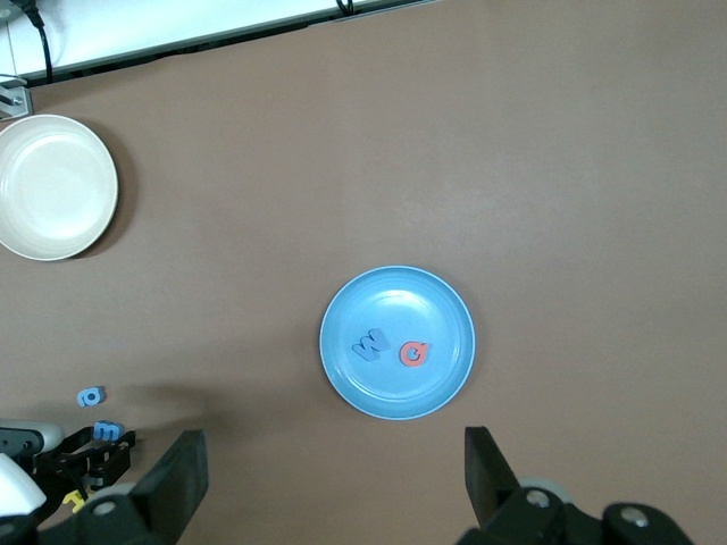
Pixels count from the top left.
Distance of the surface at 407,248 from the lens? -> 584 mm
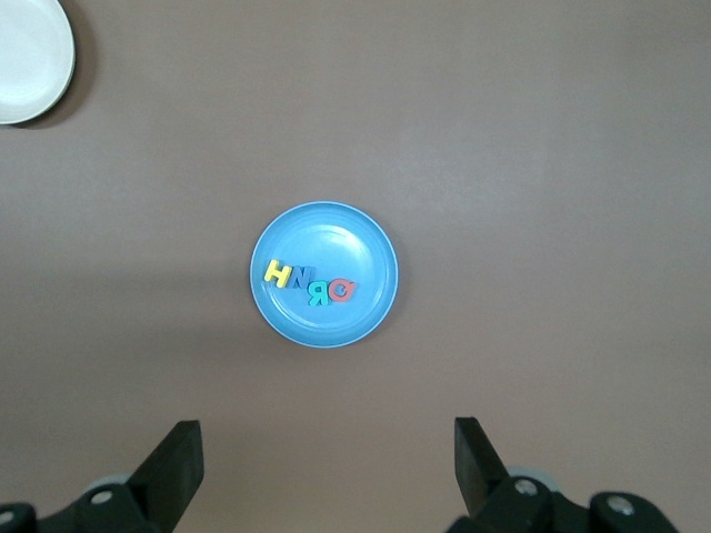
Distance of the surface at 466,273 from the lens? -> 599 mm
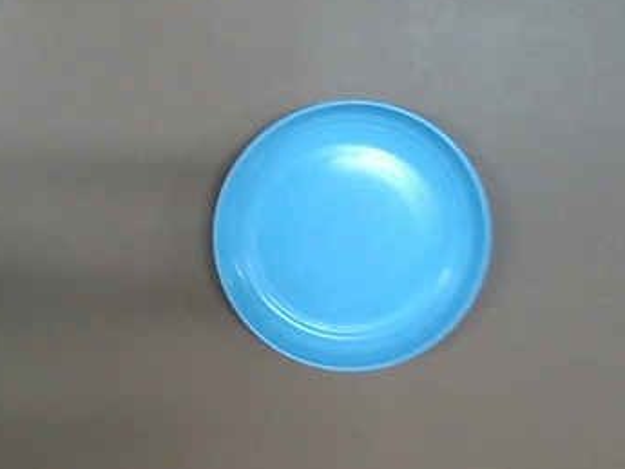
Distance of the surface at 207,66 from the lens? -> 505 mm
